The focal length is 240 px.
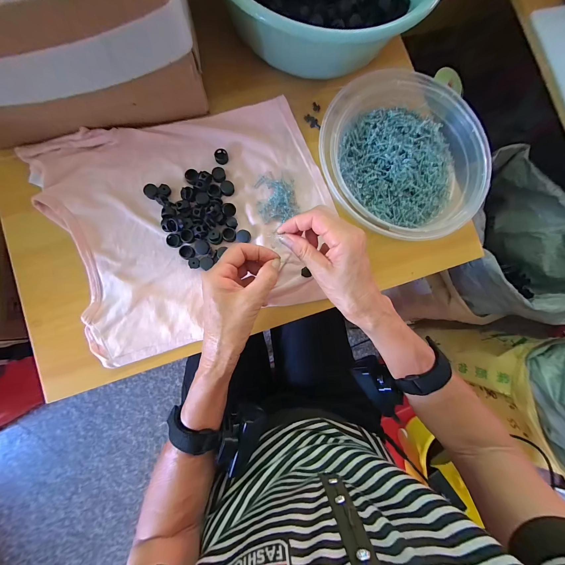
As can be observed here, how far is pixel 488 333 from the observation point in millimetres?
671

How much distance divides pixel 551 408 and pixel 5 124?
3.123ft

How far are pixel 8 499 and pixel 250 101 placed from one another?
119.5cm

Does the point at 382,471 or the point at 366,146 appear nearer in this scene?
the point at 382,471

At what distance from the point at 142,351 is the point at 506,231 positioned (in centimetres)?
83.6

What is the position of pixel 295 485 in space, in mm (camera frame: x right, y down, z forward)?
(14, 209, 250)

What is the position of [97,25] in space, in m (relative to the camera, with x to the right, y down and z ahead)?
(-0.148, -0.206, 0.195)

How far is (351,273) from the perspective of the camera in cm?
22.7

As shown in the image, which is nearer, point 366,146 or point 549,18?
point 366,146

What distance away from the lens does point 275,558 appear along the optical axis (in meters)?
0.178

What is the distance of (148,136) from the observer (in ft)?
1.006

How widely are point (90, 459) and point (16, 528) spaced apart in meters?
0.248

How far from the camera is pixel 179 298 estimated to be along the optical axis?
0.299 metres

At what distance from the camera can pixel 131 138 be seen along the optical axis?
0.306 meters

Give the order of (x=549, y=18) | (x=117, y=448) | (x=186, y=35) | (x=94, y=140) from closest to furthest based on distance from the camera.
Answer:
1. (x=186, y=35)
2. (x=94, y=140)
3. (x=549, y=18)
4. (x=117, y=448)

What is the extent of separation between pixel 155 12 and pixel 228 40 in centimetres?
12.6

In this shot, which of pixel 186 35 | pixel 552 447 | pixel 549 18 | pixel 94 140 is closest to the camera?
pixel 186 35

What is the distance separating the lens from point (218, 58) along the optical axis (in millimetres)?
307

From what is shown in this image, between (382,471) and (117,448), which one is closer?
(382,471)

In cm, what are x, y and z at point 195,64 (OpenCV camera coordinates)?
(-9.4, -23.5, 26.1)

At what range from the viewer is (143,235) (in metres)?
0.305

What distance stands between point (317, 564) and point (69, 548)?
1000 mm

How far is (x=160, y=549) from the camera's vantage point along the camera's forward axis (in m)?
0.225
